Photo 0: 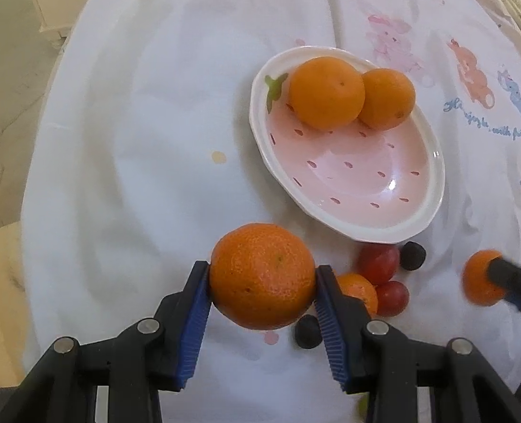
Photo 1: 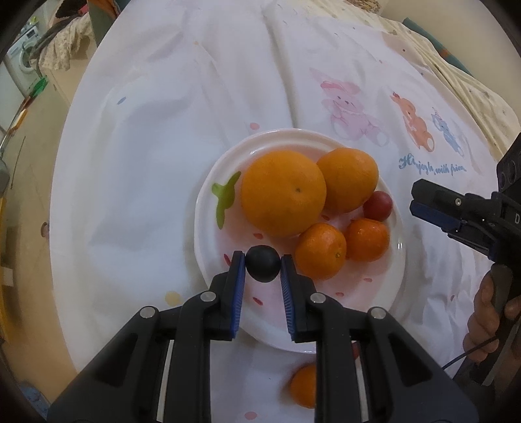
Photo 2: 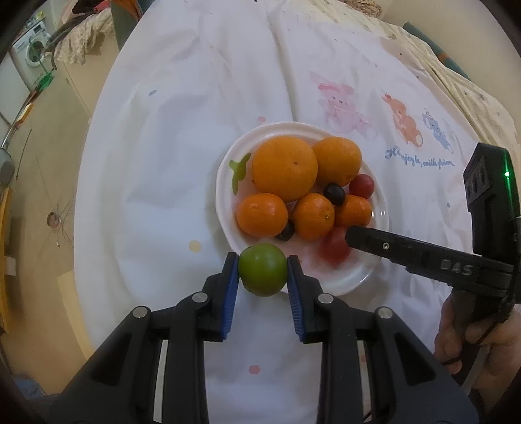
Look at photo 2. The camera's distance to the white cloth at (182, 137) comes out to seven inches.
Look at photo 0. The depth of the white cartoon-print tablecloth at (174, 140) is seven inches.
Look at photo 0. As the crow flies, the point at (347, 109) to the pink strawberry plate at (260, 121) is three inches.
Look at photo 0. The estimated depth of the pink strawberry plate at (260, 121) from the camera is eight inches.
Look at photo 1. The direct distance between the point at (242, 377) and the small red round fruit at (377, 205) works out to seven inches.
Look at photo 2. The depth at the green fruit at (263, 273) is four inches.
